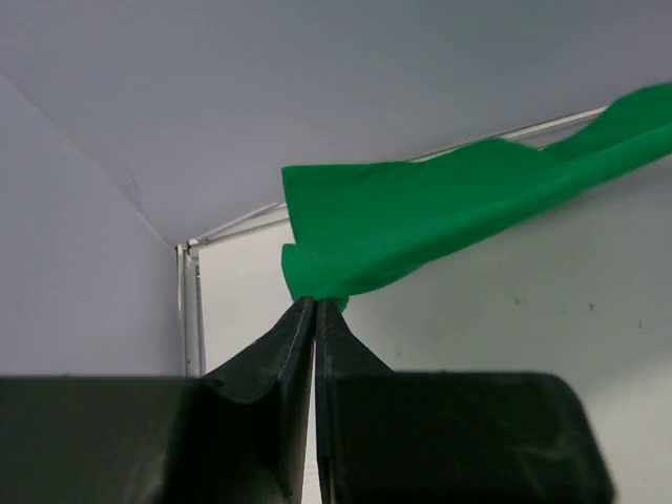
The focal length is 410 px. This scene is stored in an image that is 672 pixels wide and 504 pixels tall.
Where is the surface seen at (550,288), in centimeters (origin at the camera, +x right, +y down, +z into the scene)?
(31.7, 4.3, 58.9)

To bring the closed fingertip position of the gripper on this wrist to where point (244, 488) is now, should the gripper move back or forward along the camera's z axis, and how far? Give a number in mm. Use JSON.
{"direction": "back", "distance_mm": 98}

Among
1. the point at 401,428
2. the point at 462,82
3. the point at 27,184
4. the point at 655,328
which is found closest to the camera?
the point at 401,428

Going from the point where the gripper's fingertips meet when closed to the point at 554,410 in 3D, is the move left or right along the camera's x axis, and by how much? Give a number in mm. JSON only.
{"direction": "right", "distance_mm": 23}

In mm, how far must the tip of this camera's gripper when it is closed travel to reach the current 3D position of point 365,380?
116

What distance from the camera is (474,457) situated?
0.098 feet

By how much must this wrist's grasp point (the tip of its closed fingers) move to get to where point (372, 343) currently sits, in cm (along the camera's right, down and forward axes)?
(6.5, 10.7, 44.8)

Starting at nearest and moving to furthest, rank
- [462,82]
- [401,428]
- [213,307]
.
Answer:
[401,428] → [462,82] → [213,307]

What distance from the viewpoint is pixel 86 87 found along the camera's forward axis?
48.2cm

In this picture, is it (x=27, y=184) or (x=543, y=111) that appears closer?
(x=27, y=184)

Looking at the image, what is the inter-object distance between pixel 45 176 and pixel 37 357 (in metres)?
0.216

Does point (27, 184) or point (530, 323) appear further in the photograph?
point (530, 323)

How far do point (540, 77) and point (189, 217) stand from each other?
62.2cm

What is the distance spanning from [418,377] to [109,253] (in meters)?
0.621

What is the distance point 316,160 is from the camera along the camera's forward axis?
2.225 ft

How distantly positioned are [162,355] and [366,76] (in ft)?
1.671

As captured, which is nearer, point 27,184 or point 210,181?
point 27,184

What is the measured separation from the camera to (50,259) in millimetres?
451

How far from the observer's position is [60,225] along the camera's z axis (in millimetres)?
480

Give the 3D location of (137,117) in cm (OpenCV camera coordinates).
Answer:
(-25.3, -18.4, 53.0)

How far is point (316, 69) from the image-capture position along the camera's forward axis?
0.536m

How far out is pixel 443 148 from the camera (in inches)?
28.88

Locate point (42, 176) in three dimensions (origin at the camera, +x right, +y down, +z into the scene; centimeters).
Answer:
(-33.7, -9.5, 47.2)

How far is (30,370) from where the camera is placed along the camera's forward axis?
38.4cm

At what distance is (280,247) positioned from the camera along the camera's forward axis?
0.710 meters

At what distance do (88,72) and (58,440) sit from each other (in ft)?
1.828

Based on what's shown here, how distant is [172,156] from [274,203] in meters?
0.200
